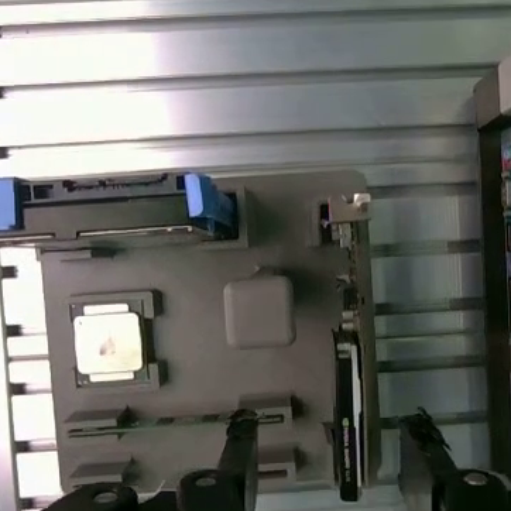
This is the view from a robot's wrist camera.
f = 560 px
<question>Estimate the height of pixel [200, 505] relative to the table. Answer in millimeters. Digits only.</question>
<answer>283</answer>
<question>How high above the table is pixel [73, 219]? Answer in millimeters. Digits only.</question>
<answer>157</answer>
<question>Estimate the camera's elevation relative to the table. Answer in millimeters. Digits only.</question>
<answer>379</answer>
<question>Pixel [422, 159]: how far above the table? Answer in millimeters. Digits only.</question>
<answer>0</answer>
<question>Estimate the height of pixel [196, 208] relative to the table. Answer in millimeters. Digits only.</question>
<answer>165</answer>
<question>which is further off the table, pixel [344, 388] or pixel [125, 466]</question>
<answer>pixel [344, 388]</answer>
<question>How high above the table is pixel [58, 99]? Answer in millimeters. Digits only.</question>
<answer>0</answer>
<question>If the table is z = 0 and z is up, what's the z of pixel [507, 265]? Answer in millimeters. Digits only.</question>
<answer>17</answer>
